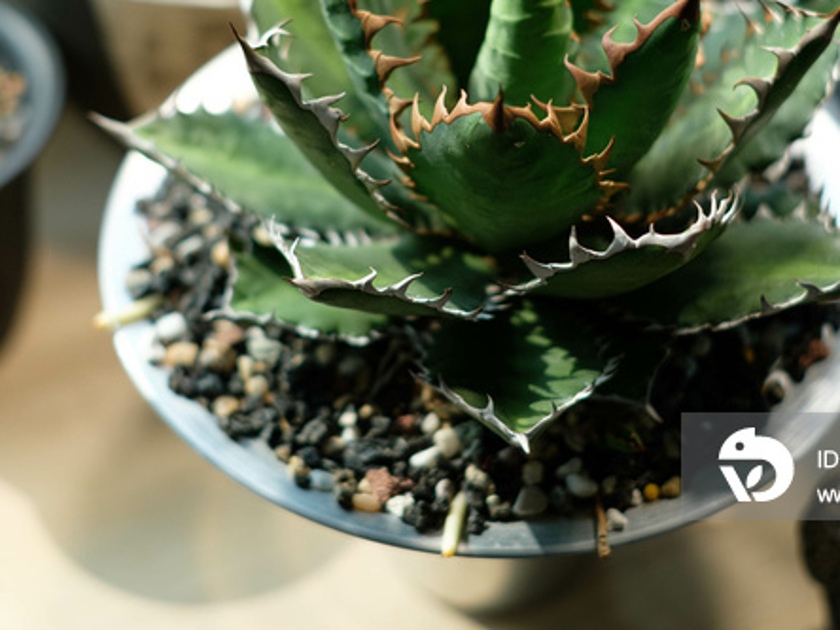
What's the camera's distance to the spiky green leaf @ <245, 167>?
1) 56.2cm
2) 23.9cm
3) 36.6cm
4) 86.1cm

3

